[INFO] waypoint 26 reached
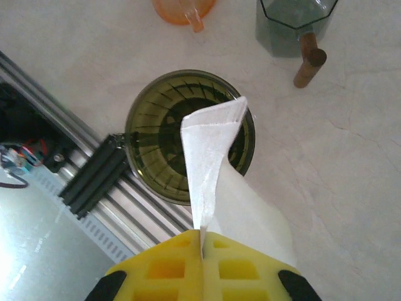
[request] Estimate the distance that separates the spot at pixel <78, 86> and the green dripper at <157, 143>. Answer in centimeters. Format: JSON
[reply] {"value_cm": 28.3}
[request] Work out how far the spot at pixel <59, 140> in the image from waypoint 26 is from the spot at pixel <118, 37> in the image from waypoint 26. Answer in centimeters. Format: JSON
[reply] {"value_cm": 20.7}
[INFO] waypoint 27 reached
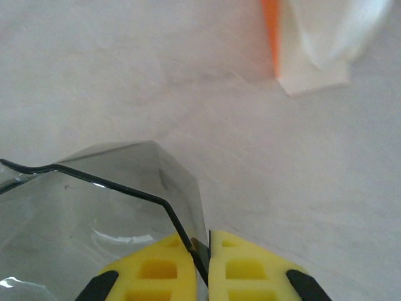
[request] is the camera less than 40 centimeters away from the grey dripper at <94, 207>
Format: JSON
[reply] {"value": true}
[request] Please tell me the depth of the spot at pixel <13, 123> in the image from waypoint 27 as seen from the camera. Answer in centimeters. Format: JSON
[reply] {"value_cm": 22.8}
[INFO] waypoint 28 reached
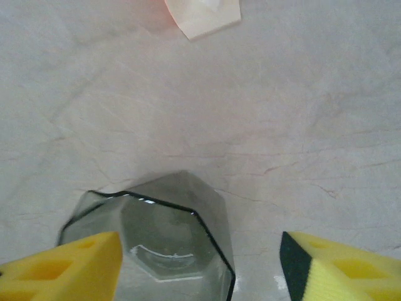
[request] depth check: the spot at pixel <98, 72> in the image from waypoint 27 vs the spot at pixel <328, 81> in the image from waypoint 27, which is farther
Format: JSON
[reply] {"value": "spot at pixel <98, 72> in the image from waypoint 27"}
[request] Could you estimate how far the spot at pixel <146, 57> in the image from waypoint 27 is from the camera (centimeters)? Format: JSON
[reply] {"value_cm": 20.9}
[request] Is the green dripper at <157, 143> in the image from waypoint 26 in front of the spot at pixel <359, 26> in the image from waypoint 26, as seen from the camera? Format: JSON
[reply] {"value": true}
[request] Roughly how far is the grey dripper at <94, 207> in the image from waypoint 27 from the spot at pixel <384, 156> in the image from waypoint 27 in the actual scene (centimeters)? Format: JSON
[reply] {"value_cm": 23.6}
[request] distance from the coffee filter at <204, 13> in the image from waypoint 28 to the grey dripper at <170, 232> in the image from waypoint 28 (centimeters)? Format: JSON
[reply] {"value_cm": 17.9}
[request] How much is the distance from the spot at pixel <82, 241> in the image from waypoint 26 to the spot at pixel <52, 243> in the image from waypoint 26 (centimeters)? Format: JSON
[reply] {"value_cm": 6.9}
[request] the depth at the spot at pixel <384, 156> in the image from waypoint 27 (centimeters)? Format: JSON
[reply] {"value_cm": 18.2}
